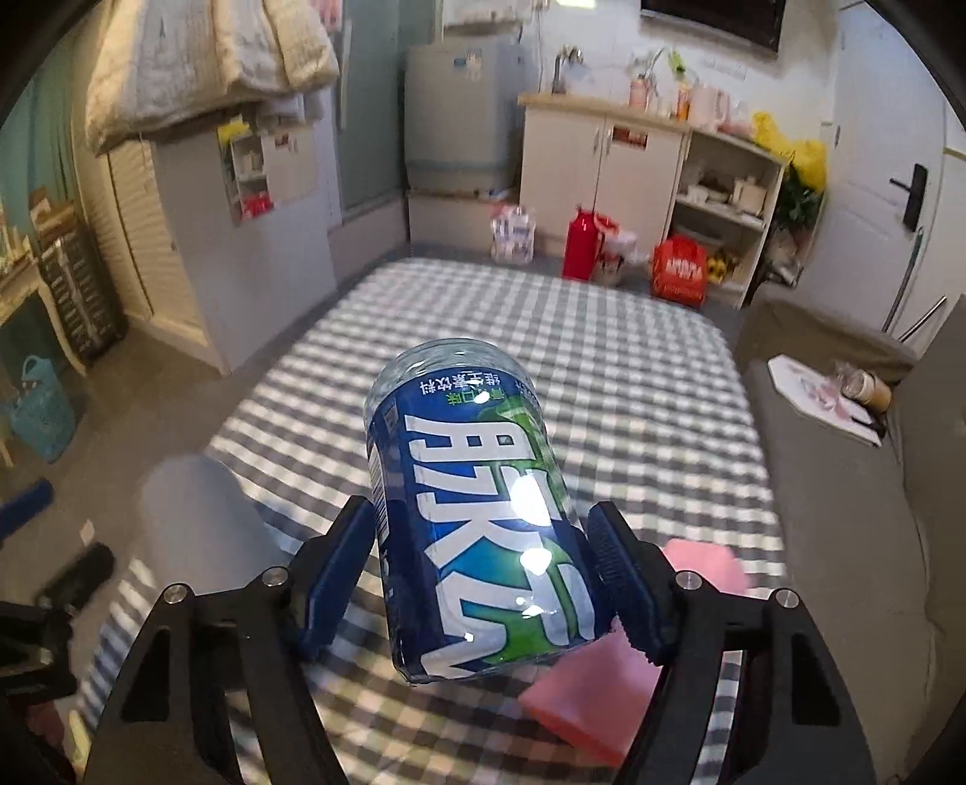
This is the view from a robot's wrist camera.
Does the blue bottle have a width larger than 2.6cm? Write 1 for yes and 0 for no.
1
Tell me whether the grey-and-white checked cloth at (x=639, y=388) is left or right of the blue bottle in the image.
Right.
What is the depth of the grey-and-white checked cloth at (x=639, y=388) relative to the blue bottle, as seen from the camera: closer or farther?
Farther.
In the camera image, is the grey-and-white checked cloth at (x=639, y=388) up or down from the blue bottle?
Up.
